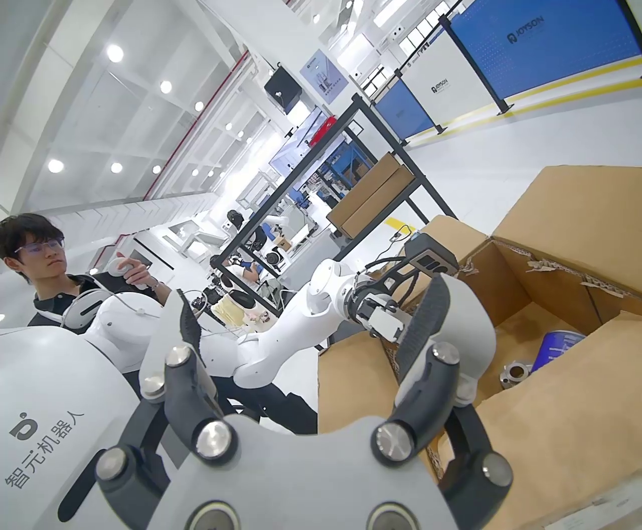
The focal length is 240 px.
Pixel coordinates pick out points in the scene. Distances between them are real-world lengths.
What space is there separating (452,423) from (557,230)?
1.062ft

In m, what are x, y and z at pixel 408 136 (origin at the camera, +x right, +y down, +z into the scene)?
(1.177, -1.631, 3.162)

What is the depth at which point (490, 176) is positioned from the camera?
60.26 inches

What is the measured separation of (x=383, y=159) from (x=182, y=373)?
34.84 inches

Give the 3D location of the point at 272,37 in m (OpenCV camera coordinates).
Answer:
(-0.615, -2.935, 3.046)

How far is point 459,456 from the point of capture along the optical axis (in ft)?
0.227

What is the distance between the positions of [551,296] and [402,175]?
1.976 feet

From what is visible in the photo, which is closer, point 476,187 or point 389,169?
point 389,169

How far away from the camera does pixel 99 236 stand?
3.981m

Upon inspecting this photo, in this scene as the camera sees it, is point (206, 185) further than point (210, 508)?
Yes

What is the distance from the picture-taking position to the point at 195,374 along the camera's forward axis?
0.250ft

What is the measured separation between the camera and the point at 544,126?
1.420 metres

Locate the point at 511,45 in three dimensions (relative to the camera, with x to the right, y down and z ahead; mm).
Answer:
(1319, -1472, 1505)

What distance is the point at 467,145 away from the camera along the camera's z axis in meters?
2.060

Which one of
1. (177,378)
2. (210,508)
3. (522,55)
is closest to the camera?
(210,508)

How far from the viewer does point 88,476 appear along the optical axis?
21.7cm

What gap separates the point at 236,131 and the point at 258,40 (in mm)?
2287

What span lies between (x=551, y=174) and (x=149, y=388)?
1.557ft

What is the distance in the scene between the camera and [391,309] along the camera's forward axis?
30.1 cm

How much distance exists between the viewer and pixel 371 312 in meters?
0.301

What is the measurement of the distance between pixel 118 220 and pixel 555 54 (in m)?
5.725

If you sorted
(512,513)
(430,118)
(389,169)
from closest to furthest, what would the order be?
(512,513) → (389,169) → (430,118)

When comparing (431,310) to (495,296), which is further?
(495,296)
